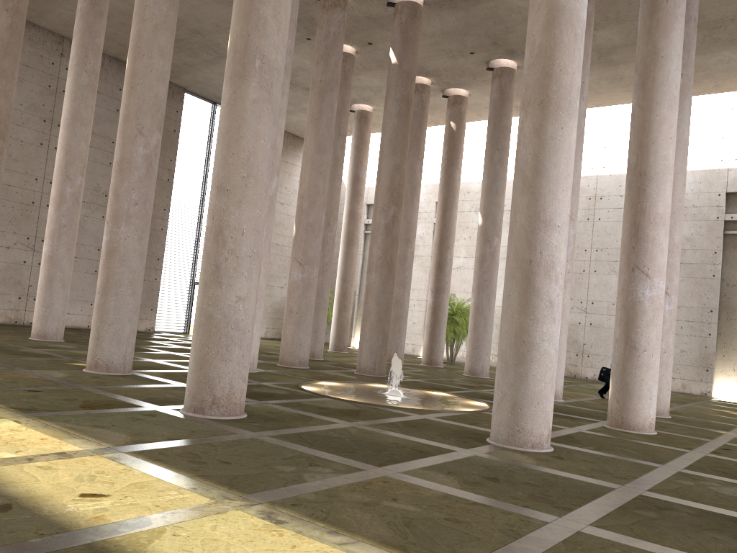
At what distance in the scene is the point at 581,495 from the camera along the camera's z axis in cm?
618

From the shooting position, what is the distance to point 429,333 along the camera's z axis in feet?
77.8

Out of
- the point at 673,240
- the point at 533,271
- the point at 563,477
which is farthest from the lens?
the point at 673,240

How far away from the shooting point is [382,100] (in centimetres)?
2632

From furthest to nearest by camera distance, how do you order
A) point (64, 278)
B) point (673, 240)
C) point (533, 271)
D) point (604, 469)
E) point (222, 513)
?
point (64, 278) → point (673, 240) → point (533, 271) → point (604, 469) → point (222, 513)

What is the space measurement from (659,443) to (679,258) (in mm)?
5801

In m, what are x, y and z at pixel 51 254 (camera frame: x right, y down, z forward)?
(-8.57, -0.59, 17.25)

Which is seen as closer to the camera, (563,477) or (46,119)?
(563,477)

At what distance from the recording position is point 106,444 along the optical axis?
6.19 m

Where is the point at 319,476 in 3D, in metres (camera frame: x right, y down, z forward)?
(-0.45, 1.83, 5.83)

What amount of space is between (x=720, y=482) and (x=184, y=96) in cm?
2567

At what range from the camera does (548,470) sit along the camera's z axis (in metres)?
7.16

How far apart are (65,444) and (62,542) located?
8.40 feet

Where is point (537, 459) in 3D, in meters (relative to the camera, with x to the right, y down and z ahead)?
(2.06, 2.22, 7.77)

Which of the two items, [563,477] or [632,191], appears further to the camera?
[632,191]

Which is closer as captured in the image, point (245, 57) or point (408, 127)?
point (245, 57)

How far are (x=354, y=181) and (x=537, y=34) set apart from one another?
18393 millimetres

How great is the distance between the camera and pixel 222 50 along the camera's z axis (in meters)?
22.8

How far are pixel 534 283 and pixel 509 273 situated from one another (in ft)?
1.32

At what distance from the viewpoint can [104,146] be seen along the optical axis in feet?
80.6

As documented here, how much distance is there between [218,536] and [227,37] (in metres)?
20.6

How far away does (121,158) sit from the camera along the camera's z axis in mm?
11766

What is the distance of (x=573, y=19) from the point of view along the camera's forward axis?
867 cm
